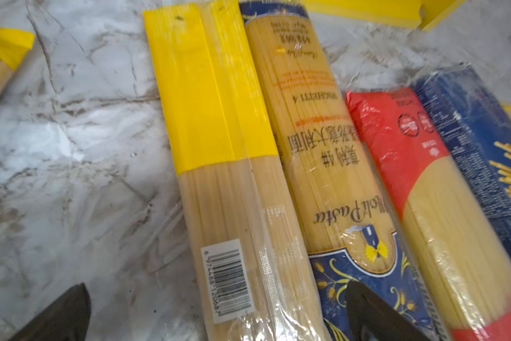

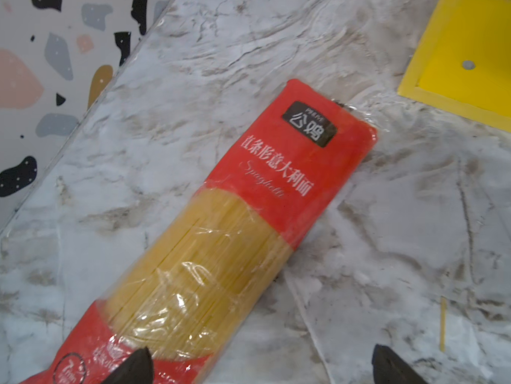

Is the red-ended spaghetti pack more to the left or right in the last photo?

left

